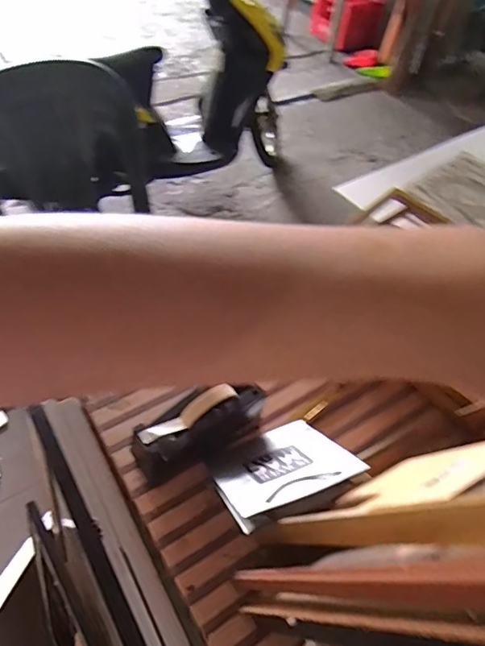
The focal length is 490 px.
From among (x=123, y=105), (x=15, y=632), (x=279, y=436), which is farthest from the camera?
(x=123, y=105)

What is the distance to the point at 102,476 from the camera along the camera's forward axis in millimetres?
786

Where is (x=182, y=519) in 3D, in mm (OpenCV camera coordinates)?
(-87, 284, 708)

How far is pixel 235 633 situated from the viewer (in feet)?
2.04

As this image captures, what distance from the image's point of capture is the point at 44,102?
4.299 feet

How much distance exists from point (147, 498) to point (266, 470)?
188 mm

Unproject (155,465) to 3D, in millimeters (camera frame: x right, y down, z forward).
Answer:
(-132, 218, 751)

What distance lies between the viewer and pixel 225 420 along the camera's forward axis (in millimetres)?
735

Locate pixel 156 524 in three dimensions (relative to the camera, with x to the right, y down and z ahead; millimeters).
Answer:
(-123, 289, 702)

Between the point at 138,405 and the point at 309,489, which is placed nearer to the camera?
the point at 309,489

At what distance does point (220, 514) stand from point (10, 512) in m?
0.97

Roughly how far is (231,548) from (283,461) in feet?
0.46

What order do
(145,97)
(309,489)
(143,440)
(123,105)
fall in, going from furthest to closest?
(145,97) > (123,105) > (143,440) > (309,489)

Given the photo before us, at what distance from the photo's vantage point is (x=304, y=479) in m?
0.63

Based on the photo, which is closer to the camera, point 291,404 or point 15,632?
point 291,404

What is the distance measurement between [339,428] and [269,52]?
1.79m

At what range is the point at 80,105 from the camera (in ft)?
4.43

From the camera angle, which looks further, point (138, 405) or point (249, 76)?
point (249, 76)

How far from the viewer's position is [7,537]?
135.6 cm

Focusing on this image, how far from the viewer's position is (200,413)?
0.70 m

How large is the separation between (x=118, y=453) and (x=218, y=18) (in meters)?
1.93

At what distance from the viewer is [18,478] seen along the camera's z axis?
1466 mm

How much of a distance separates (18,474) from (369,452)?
3.724 ft
